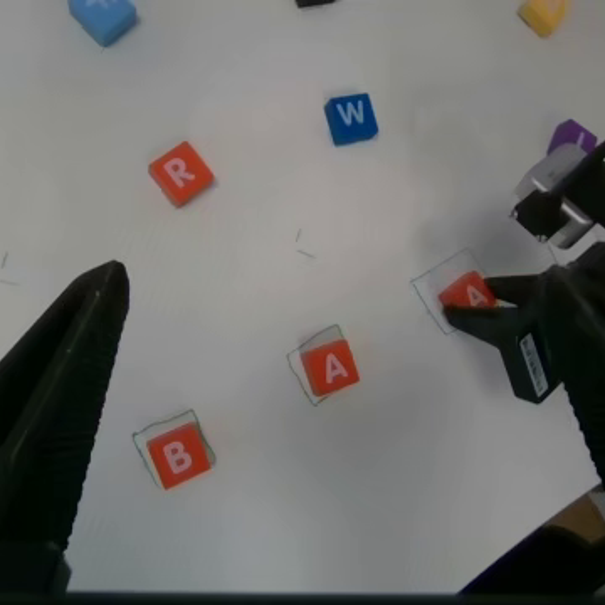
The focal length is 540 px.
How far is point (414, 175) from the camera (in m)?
0.402
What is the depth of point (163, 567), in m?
0.327
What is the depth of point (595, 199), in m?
0.254
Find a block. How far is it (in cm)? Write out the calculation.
Pixel: (182, 173)
Endpoints: (167, 154), (197, 194)
Span in pixels = sqrt((197 - 167)**2 + (194 - 154)**2) = 50 px
Real span ~ 3.1 cm
Distance from the camera = focal length * real span / span in pixels = 540 * 3.1 / 50 = 33.5 cm
